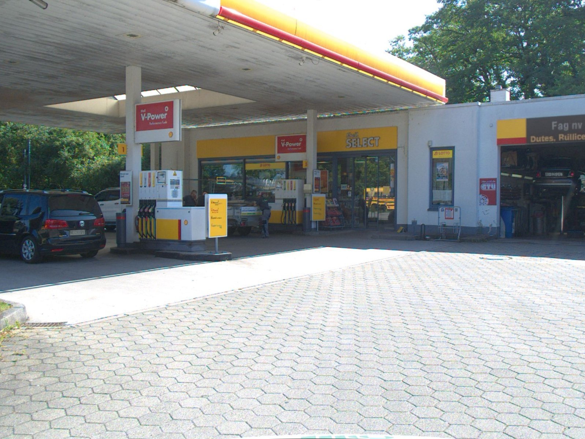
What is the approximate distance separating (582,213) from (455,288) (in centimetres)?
1835

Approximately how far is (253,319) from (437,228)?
14636 mm

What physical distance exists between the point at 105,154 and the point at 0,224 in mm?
24336

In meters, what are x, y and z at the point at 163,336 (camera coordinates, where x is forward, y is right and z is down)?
(6.97, -1.51, 1.30)

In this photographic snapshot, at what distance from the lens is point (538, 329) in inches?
274

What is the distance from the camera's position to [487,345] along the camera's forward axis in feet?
20.2

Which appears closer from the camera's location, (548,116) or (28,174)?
(548,116)

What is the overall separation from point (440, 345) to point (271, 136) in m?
20.2

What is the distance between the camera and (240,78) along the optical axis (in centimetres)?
1733

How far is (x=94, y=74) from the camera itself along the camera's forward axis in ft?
55.9

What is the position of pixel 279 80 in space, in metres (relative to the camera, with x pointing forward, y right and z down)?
(17.47, -0.37, -3.93)

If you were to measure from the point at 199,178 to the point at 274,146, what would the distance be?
471 centimetres

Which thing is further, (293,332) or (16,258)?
(16,258)

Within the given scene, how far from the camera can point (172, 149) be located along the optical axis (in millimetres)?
28959

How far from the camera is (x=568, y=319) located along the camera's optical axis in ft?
24.5

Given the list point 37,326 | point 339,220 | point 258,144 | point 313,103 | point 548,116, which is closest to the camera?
point 37,326

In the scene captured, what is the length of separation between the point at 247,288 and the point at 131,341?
350 centimetres

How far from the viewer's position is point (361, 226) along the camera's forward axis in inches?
1040

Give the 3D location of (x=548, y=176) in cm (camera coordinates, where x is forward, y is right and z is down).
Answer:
(2144, 947, -151)

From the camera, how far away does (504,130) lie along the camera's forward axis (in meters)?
20.0

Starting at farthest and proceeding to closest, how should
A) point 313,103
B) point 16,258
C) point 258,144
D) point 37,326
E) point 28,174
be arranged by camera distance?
point 28,174, point 258,144, point 313,103, point 16,258, point 37,326

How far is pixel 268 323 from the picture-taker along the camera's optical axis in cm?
744

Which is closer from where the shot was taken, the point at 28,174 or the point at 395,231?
the point at 395,231
